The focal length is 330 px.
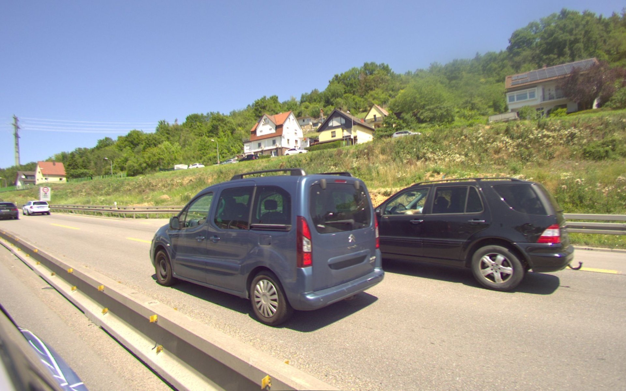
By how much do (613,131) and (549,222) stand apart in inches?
1191

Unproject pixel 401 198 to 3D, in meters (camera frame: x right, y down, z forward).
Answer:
(0.80, 0.03, 2.76)

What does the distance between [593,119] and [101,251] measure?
37.6m

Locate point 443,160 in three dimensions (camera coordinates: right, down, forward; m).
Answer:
(12.46, -3.03, 30.01)

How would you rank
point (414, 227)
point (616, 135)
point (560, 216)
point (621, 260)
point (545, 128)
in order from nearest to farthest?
point (414, 227) < point (621, 260) < point (560, 216) < point (616, 135) < point (545, 128)

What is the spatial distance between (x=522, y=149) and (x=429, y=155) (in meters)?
7.45

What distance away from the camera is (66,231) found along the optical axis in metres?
16.3

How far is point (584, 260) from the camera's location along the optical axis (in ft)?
14.4

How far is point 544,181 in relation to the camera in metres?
4.92

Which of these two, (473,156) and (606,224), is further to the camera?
(473,156)

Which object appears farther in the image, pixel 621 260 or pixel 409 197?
pixel 621 260

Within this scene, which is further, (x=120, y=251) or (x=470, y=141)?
(x=470, y=141)

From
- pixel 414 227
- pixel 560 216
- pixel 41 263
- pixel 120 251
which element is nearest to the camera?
pixel 414 227

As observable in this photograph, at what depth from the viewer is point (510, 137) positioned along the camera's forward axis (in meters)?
29.5

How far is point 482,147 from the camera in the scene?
29.5 metres

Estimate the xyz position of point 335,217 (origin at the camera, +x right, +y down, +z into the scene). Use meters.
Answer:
(0.27, 0.22, 3.24)

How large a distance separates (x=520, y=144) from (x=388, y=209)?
1236 inches

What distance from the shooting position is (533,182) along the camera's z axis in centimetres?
499

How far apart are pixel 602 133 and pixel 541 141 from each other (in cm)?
432

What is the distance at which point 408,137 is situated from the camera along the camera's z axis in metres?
34.9

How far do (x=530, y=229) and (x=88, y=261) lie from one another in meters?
9.34

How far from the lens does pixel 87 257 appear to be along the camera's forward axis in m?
8.50

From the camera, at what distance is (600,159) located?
2411 centimetres
